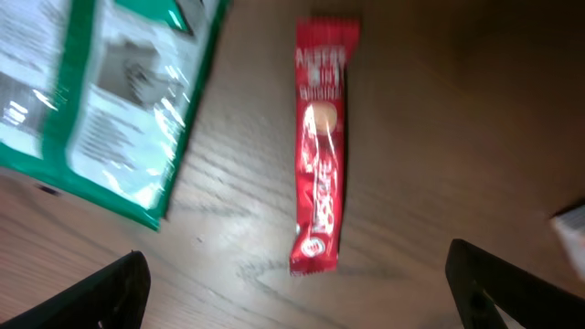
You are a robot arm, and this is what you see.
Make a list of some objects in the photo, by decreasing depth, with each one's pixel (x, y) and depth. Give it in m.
green and white package: [99, 99], 0.175 m
red coffee stick packet: [324, 47], 0.155 m

